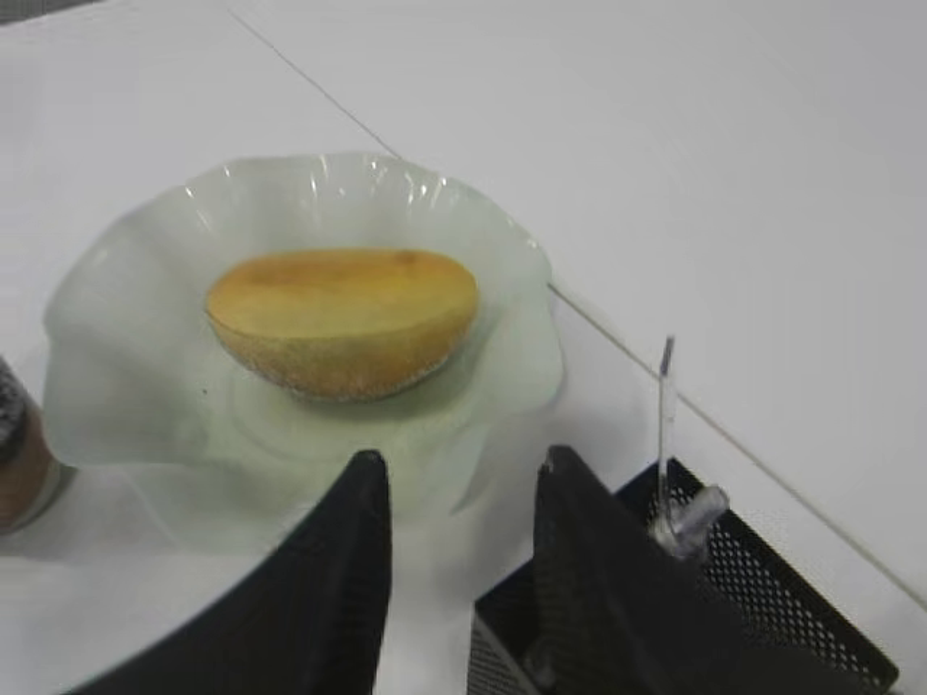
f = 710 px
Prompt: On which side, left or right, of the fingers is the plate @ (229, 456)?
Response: Easy: left.

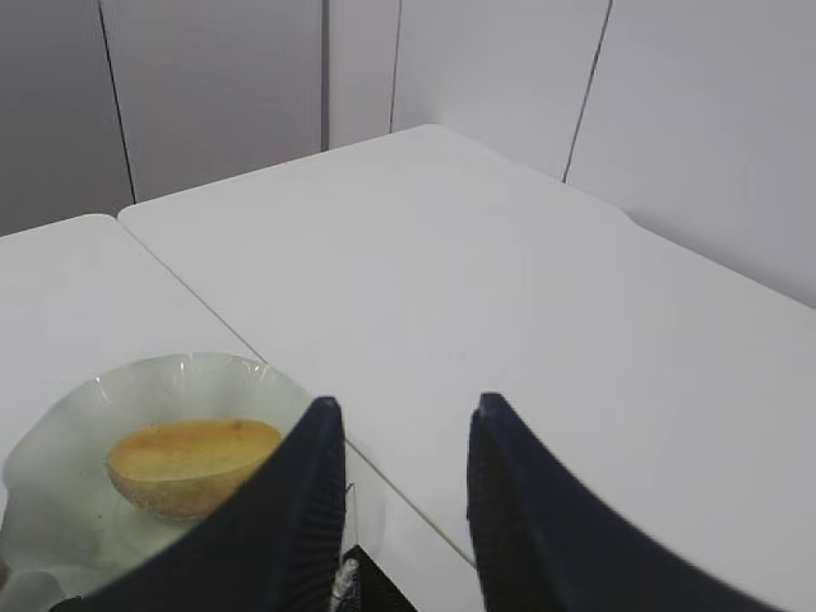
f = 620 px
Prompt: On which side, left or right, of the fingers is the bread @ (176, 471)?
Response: Easy: left.

